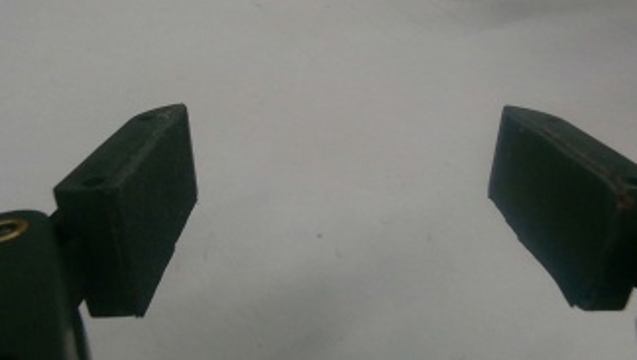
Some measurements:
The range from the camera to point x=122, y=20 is 24.5 centimetres.
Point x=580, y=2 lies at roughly 33.7 centimetres from the camera.
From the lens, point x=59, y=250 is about 6.9 centimetres away.
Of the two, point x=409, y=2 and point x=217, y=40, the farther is point x=409, y=2.
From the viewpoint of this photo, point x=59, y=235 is 7.4 centimetres away.
